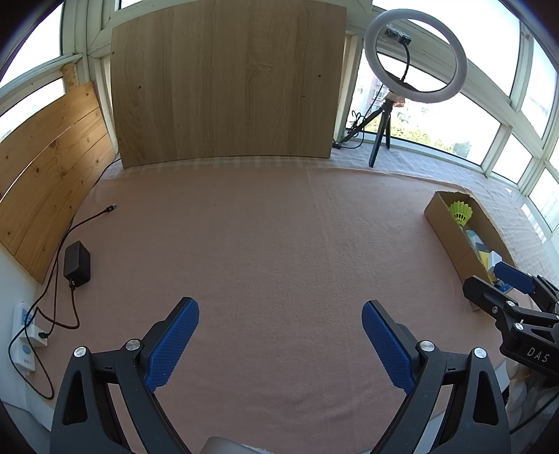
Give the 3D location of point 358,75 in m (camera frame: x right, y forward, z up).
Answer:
(0.223, 0.457, 0.467)

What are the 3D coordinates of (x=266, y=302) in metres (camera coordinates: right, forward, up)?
(-0.018, 0.267, -0.082)

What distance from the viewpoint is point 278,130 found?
17.84 inches

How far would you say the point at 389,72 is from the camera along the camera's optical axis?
36.4 centimetres

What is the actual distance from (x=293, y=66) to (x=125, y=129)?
0.425 metres

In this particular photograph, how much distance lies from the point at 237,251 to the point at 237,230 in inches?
1.64

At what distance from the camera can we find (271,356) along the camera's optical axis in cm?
22.4

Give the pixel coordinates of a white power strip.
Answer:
[21, 338]

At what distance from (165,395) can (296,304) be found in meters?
0.207

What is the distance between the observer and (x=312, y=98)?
40.7cm

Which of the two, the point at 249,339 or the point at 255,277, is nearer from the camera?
the point at 249,339

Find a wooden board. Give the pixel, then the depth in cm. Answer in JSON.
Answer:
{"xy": [227, 84], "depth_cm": 36.6}

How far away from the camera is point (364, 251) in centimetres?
33.0

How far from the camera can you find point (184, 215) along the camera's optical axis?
1.153ft

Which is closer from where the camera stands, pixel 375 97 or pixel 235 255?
pixel 235 255

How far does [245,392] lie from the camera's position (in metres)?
0.193

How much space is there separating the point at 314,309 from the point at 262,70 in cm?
46.4

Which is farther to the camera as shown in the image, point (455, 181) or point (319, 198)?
point (455, 181)

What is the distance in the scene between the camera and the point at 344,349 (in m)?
0.232

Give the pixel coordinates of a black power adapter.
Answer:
(77, 264)
